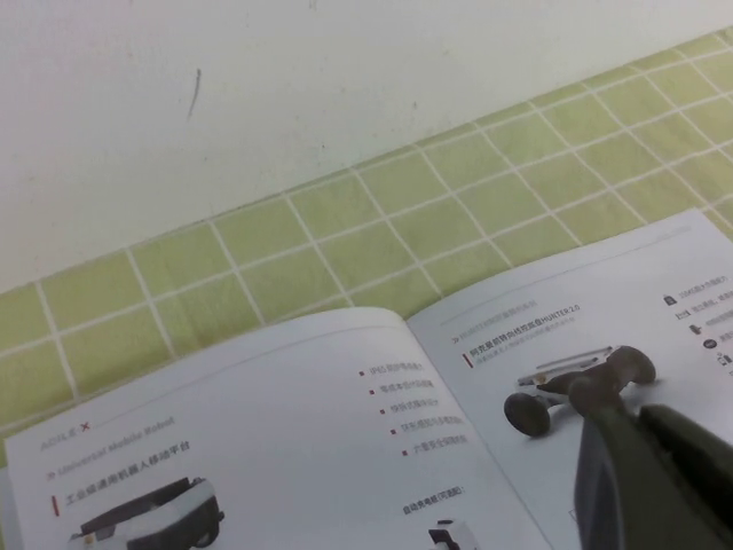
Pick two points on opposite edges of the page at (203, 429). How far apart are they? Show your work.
Actual span ≈ 20.8 cm
Edges: (31, 429), (472, 429)
Span in the image = 472 - 31 = 441 px
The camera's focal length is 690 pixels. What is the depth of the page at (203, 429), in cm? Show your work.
Distance from the camera = focal length · actual span / span in the image = 690 · 20.8 / 441 = 32.5 cm
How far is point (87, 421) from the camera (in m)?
0.317
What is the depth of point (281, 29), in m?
0.334
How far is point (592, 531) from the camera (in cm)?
10.4
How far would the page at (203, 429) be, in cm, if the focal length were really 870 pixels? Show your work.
Distance from the camera = focal length · actual span / span in the image = 870 · 20.8 / 441 = 41.0 cm
